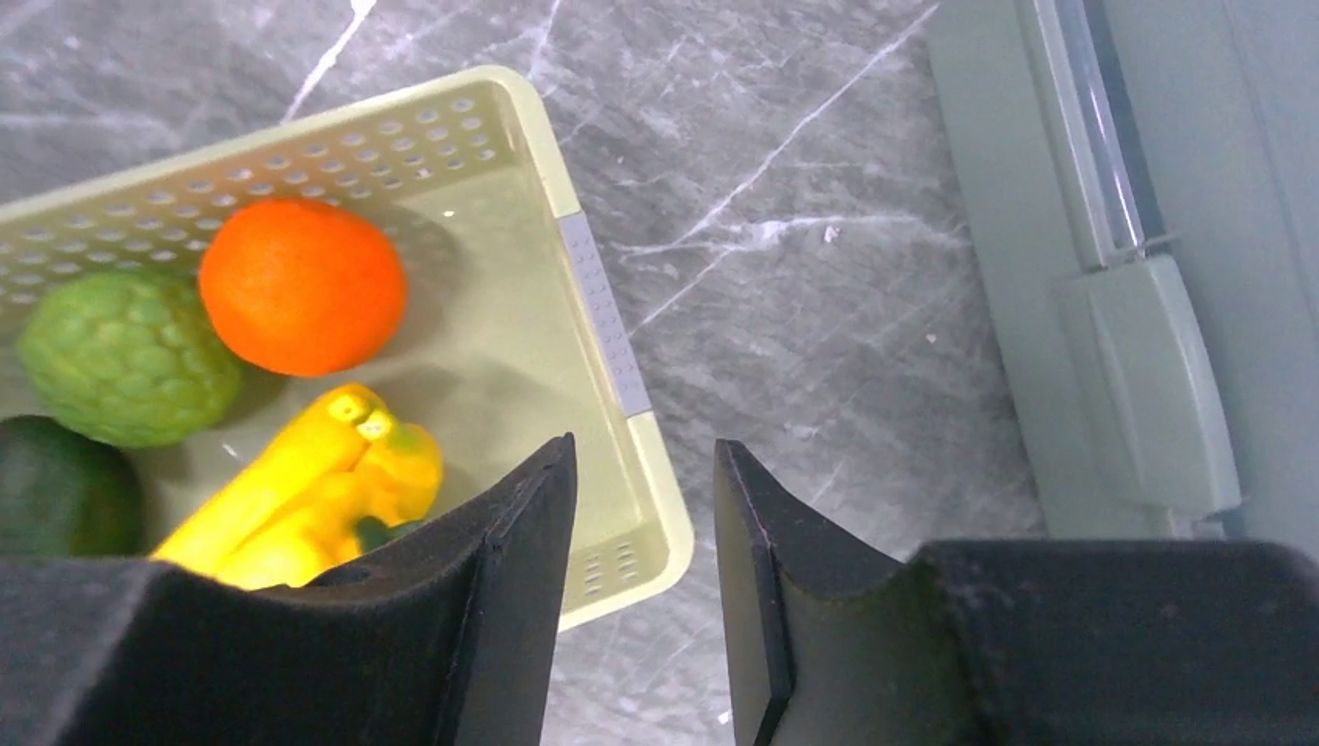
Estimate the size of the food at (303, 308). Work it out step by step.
Actual span ≈ 7.1 cm
Opposite edges: (303, 199), (303, 376)
Span in pixels = 376 - 199 = 177 px
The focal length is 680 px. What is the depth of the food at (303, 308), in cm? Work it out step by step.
Depth = focal length · actual span / span in pixels = 680 · 7.1 / 177 = 27.3 cm
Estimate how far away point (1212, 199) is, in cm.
22.3
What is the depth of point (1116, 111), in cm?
24.8
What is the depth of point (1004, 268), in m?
0.330
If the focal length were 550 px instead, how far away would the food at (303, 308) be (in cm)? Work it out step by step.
Depth = focal length · actual span / span in pixels = 550 · 7.1 / 177 = 22.1 cm
